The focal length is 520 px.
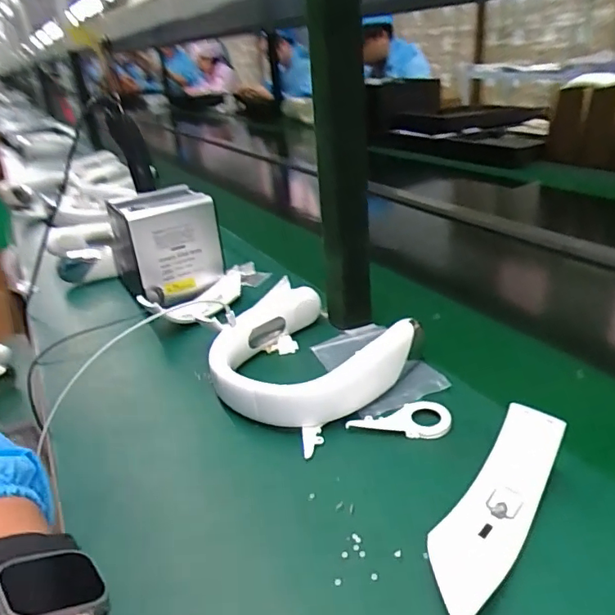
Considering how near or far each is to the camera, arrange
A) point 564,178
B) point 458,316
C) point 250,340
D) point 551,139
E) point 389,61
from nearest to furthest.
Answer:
point 250,340 → point 458,316 → point 564,178 → point 551,139 → point 389,61

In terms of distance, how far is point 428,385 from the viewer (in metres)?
0.527

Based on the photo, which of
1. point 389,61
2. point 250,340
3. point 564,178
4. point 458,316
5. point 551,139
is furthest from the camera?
point 389,61

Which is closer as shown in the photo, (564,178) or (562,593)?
(562,593)

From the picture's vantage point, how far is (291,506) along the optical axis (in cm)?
41.9

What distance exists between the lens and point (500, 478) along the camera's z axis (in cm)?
40.4

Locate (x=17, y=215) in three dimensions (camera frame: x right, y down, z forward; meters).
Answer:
(-0.695, -0.221, 1.251)

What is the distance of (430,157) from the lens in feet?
5.200

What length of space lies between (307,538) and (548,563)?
16.6 cm

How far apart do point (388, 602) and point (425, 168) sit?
1.456 meters

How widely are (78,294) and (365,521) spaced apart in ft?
2.121

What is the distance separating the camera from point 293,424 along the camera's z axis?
19.30 inches

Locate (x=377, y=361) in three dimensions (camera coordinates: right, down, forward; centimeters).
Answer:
(6.7, 5.2, 50.2)

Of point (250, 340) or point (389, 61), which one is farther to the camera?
point (389, 61)

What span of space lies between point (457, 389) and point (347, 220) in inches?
54.22

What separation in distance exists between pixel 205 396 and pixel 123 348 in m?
0.149

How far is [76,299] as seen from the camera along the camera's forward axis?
84.3cm

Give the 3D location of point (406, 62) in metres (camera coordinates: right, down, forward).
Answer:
(0.465, -1.155, 2.460)

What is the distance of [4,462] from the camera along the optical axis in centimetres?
30.7

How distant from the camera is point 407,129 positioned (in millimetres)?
1729

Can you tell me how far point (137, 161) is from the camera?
33.54 inches

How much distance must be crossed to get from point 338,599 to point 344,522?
0.058 meters

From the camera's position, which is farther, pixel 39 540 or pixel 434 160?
pixel 434 160
